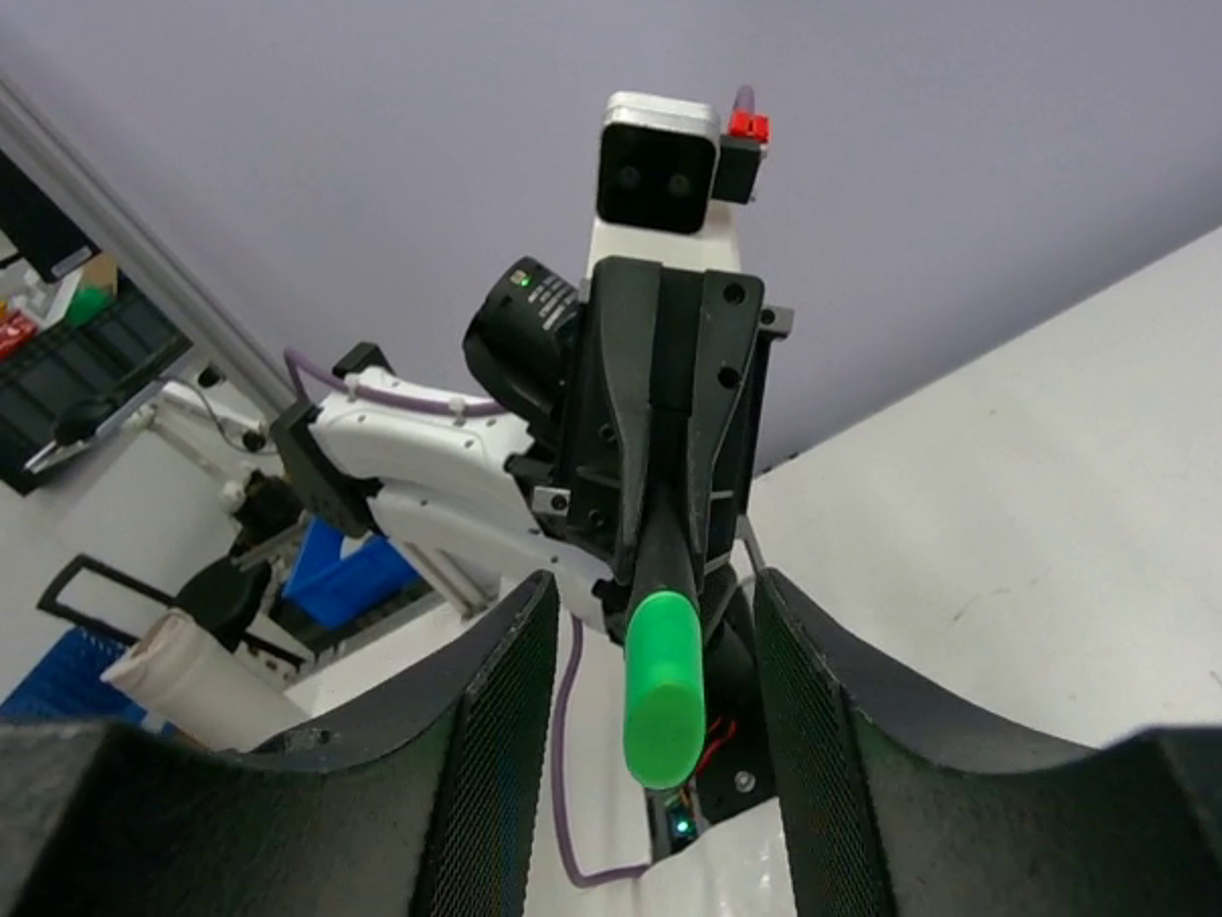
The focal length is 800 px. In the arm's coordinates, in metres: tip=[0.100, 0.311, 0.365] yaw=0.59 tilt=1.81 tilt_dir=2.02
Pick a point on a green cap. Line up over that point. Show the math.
Green cap: pixel (662, 640)
Going straight down, the gripper lands: below the image
Gap right in the image ≈ -0.009 m
Gap up in the image ≈ 0.003 m
Image right, in the arm's axes = (cos(yaw), sin(yaw)) = (cos(0.59), sin(0.59)) = (0.831, 0.556)
Image up, in the arm's axes = (-sin(yaw), cos(yaw)) = (-0.556, 0.831)
Move = gap right * image right + gap up * image up = -0.009 * (0.831, 0.556) + 0.003 * (-0.556, 0.831) = (-0.009, -0.003) m
Target = tip + move = (0.100, 0.311) + (-0.009, -0.003) = (0.091, 0.308) m
Length of the move = sqrt((-0.009)^2 + (-0.003)^2) = 0.009 m
Lined up to begin with (within 0.02 m)? 0.009 < 0.02, so yes
